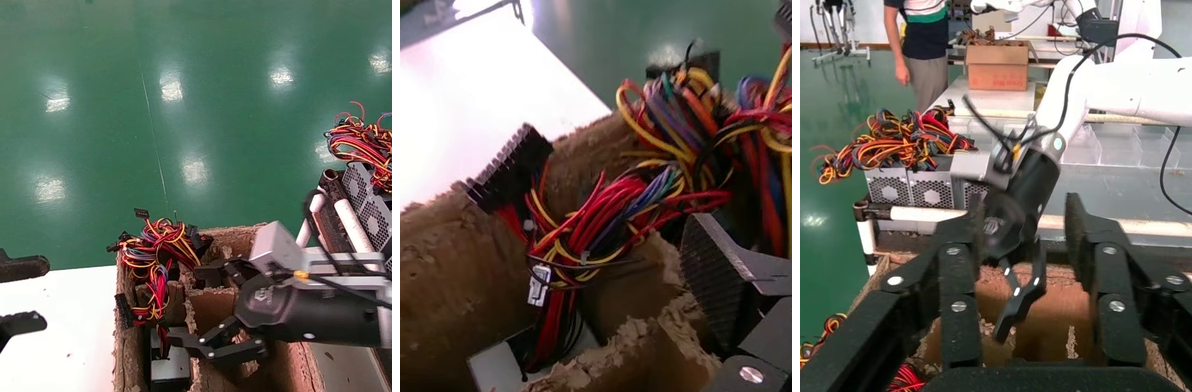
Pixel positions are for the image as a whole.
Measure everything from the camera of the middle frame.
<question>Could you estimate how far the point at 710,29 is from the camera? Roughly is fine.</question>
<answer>around 2.06 meters</answer>
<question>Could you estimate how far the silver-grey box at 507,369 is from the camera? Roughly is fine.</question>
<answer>around 0.33 meters</answer>
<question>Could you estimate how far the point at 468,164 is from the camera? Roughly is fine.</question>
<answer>around 0.68 meters</answer>
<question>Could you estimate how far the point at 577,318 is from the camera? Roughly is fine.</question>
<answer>around 0.29 meters</answer>
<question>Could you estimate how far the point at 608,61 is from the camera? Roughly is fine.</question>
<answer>around 1.99 meters</answer>
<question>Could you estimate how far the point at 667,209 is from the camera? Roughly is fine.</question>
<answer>around 0.24 meters</answer>
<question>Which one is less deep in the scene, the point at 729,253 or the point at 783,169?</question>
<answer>the point at 729,253</answer>
